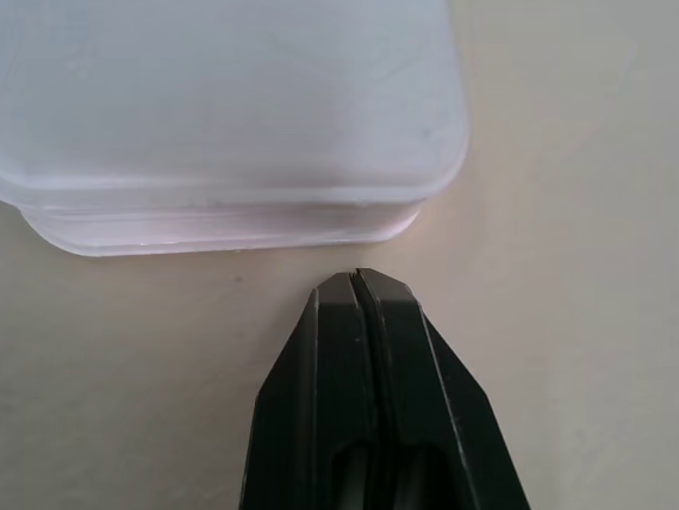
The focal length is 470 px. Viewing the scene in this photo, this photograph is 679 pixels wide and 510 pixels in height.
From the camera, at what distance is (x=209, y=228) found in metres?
0.087

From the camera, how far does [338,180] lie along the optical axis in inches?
3.12

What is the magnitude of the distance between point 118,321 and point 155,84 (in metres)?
0.045

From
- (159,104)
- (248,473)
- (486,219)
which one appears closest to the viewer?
(248,473)

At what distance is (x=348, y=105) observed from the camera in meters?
0.083

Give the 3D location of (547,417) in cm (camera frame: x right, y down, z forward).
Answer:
(4.3, 3.4, 9.9)

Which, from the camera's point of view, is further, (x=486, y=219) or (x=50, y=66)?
(x=486, y=219)

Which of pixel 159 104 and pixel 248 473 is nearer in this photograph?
pixel 248 473

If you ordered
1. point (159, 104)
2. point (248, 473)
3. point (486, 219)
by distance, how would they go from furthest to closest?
1. point (486, 219)
2. point (159, 104)
3. point (248, 473)

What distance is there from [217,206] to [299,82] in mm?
27

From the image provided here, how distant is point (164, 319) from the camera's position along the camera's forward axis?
3.61 inches

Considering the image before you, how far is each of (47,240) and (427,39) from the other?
8.4cm

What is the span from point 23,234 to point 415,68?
0.275ft

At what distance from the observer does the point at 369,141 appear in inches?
3.24

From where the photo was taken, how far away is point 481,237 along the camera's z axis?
0.109 metres

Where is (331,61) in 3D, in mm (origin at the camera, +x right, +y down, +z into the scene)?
(-1, -35, 85)

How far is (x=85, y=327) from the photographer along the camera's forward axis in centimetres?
8.9

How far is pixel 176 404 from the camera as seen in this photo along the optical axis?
8.7 centimetres

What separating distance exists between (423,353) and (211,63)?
0.196ft

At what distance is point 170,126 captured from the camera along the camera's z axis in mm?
76

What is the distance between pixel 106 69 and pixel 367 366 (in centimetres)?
6.3

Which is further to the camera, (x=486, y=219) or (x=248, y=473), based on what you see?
(x=486, y=219)

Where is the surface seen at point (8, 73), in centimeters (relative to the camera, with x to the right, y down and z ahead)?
(-5.2, -2.9, 7.1)
